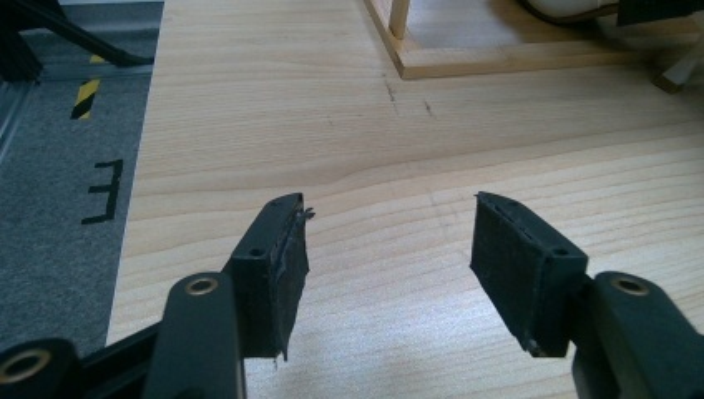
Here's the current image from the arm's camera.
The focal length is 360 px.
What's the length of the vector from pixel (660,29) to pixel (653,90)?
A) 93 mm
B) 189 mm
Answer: A
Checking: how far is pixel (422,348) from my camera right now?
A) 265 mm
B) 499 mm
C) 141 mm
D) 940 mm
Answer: C
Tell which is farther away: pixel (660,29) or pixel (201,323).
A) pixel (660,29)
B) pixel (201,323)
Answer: A
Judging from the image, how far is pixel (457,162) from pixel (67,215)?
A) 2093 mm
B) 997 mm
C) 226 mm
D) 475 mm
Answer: B
